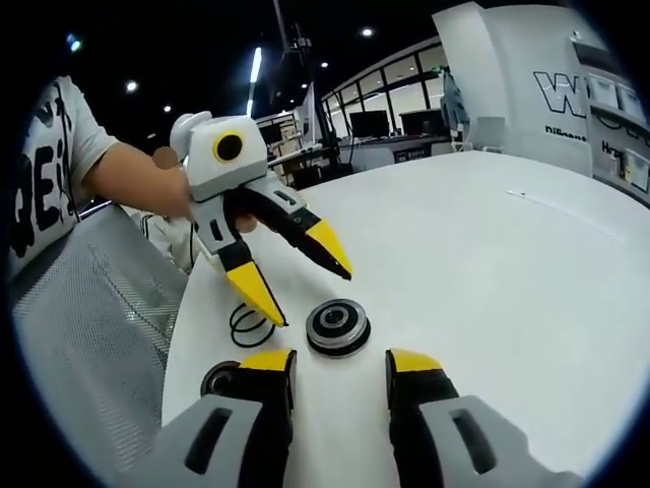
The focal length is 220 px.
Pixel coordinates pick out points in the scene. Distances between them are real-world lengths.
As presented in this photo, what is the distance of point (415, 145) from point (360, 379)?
222.0cm

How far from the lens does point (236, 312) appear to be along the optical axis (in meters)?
0.193

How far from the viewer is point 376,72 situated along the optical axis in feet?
9.812

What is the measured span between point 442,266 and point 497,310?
0.237 ft

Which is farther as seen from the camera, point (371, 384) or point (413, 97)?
point (413, 97)

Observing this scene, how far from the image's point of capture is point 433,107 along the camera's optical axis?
2521 mm

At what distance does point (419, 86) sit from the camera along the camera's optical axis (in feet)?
8.194

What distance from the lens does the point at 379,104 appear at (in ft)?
11.052

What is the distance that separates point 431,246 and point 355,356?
0.148 metres

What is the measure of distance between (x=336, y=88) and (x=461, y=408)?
525.8 cm

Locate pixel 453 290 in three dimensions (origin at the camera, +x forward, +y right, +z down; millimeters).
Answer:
(156, 98, 34)

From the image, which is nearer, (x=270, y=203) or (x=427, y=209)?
(x=270, y=203)

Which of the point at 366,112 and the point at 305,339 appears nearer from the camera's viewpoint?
the point at 305,339

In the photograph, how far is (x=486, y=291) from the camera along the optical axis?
0.142m

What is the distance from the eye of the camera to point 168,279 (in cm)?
25.3

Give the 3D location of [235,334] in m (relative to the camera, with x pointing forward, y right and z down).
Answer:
(0.166, -0.090, 0.077)

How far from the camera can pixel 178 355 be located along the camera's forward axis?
147 mm
